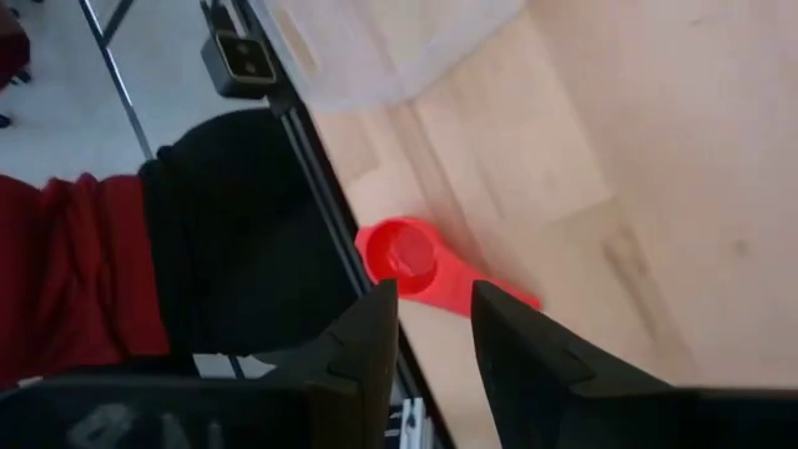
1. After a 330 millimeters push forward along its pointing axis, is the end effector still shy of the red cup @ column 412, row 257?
No.
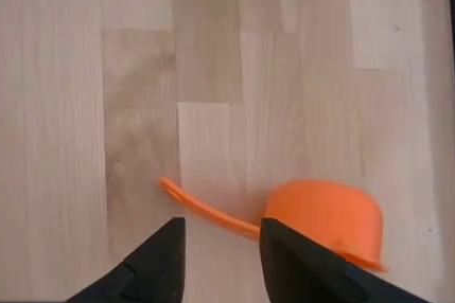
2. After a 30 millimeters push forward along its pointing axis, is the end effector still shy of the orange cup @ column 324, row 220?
Yes.
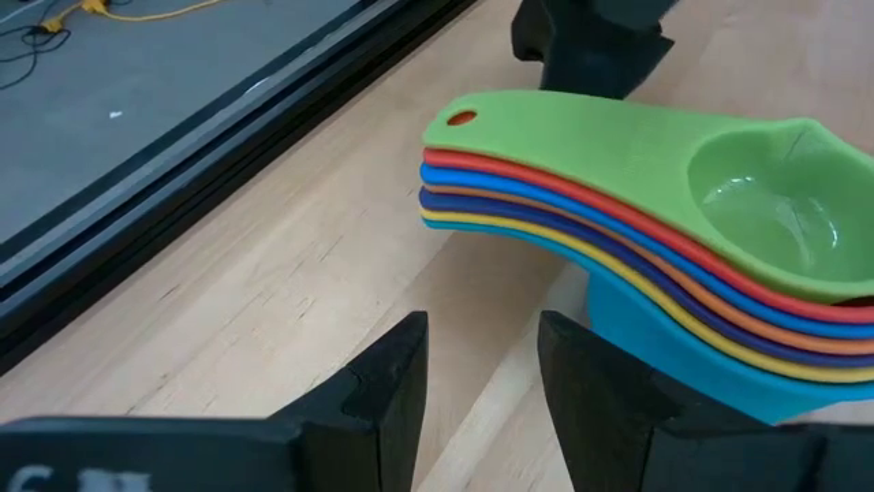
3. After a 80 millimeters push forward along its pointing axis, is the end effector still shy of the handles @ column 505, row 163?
No.
